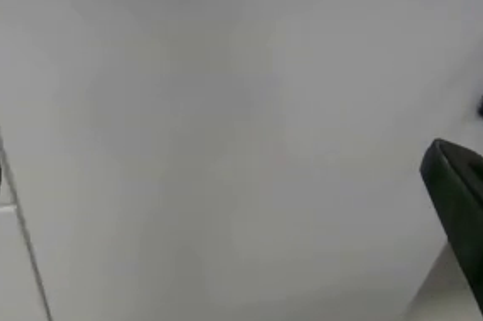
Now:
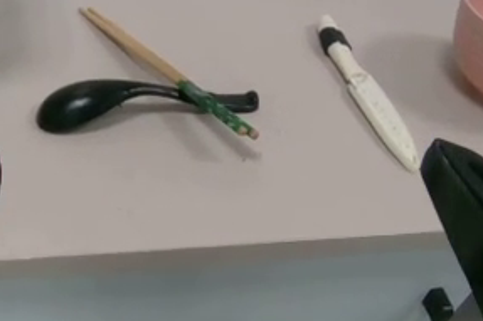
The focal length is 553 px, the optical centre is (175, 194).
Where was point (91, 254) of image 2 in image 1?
out of view
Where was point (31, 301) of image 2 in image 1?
out of view
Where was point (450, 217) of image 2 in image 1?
on the gripper
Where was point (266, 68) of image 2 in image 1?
out of view
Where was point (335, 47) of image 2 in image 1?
out of view
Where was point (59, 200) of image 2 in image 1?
out of view
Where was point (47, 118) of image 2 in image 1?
out of view
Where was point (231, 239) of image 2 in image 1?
out of view
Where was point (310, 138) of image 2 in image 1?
out of view
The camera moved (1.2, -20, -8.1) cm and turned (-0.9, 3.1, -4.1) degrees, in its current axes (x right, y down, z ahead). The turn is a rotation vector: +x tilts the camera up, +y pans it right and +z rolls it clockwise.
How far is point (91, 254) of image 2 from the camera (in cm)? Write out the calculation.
In image 1: out of view, so can't triangulate
Depth ≈ 30.8 cm
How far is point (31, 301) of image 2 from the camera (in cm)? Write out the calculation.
In image 1: out of view, so can't triangulate
Depth ≈ 34.4 cm
